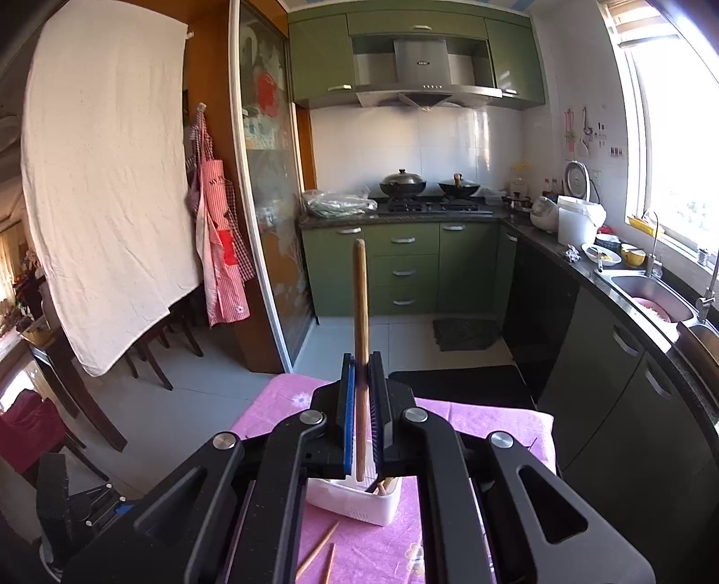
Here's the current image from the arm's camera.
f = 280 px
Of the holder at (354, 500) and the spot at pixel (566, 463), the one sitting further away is the spot at pixel (566, 463).
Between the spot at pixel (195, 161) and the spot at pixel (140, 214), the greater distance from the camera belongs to the spot at pixel (195, 161).
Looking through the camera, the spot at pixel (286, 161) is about 1545 millimetres away.
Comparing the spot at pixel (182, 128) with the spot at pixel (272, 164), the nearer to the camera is the spot at pixel (182, 128).
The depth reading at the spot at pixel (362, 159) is 1967 millimetres.
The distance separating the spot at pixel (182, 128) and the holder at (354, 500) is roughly 1487 millimetres.
